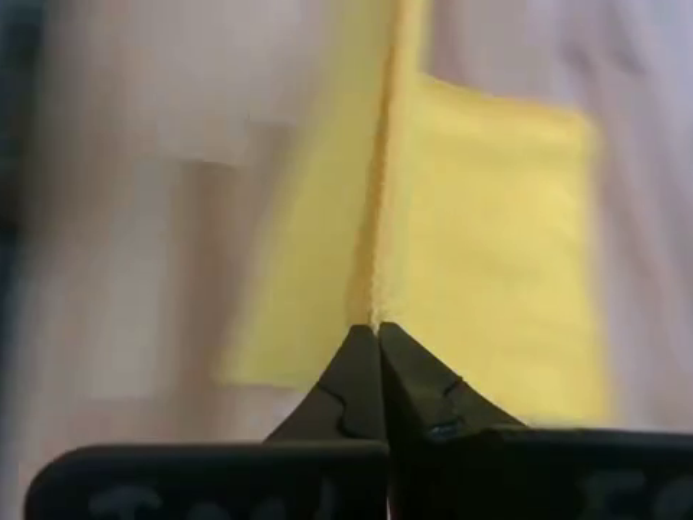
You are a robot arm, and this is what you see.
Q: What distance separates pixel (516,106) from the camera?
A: 0.301 meters.
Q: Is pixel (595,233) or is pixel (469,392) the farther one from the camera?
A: Pixel (595,233).
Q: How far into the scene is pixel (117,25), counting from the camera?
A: 0.228 meters.
